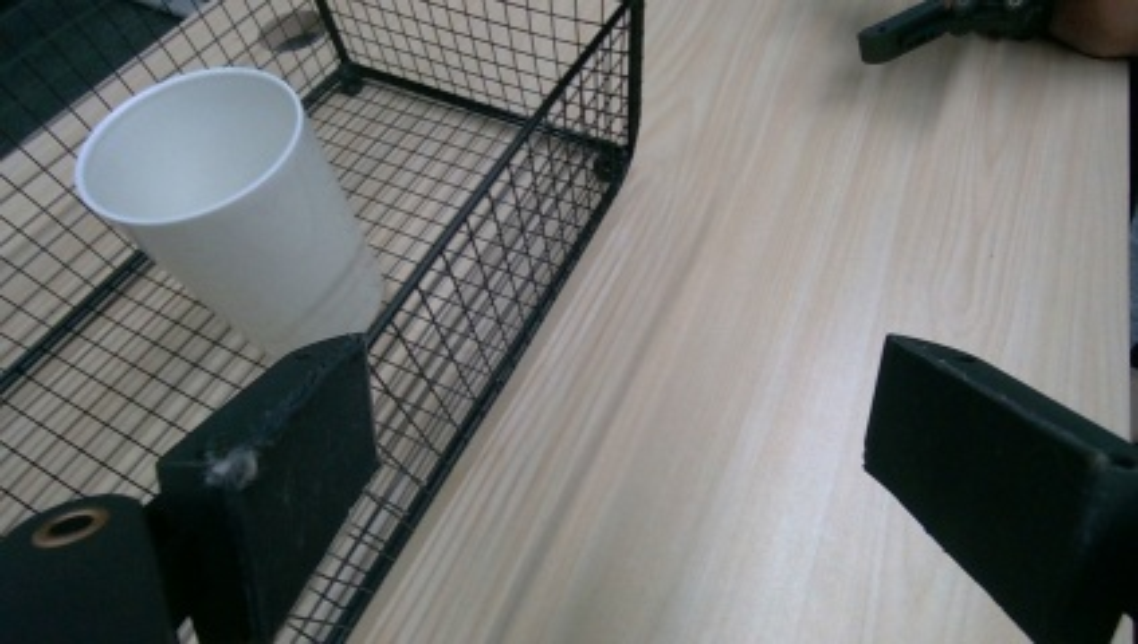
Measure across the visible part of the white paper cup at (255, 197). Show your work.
Physical span ≈ 6.8 cm
Endpoints: (184, 284), (312, 129)
Span in the image = √((312 - 184)² + (284 - 129)²) = 201 px
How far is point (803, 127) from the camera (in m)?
0.34
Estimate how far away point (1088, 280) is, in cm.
27.8
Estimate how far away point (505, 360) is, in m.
0.26
